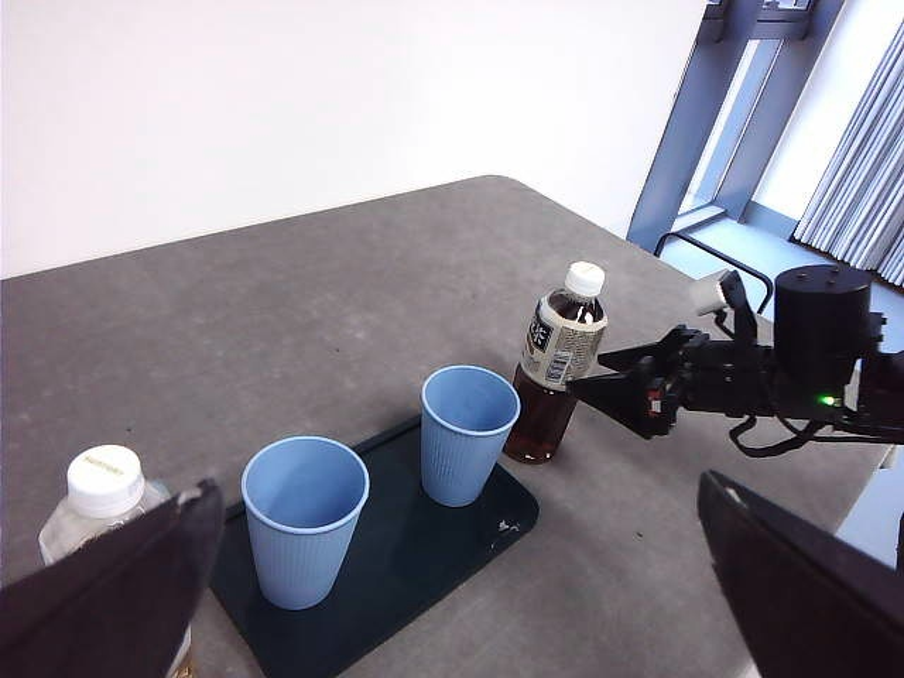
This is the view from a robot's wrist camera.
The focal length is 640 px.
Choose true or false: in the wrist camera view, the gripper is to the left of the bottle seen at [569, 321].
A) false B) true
B
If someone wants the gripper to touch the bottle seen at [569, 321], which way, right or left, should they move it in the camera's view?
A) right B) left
A
